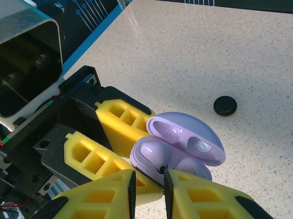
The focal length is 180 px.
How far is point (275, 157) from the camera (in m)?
0.34
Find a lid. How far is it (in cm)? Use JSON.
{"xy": [190, 137], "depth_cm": 10.0}
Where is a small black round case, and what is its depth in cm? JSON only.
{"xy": [225, 104], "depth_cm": 39.7}
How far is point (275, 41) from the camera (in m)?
0.45
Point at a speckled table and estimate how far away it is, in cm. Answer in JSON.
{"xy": [206, 54], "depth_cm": 50.4}
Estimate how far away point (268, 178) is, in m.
0.32
